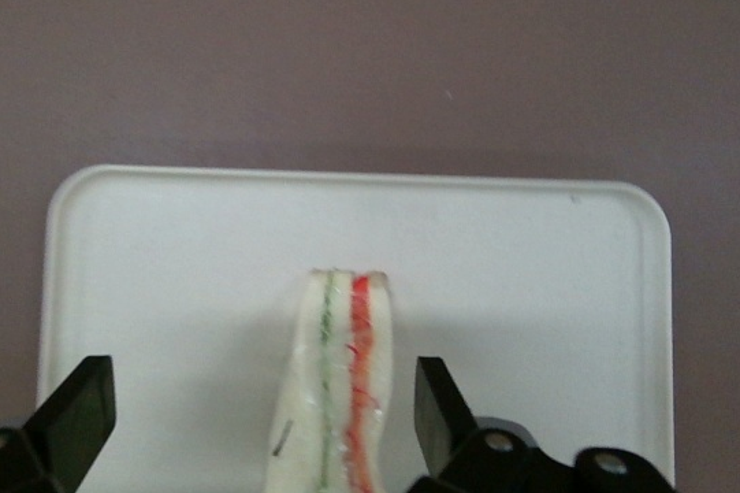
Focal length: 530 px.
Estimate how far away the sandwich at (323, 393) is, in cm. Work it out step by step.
Actual span ≈ 6.1 cm
Opposite edges: (279, 393), (389, 395)
Apparent span = √((389 - 279)² + (395 - 393)²) = 110 px
Depth = focal length × actual span / apparent span = 530 × 6.1 / 110 = 29.4 cm
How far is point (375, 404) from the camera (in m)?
0.284
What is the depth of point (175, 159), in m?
0.325
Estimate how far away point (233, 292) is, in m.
0.317
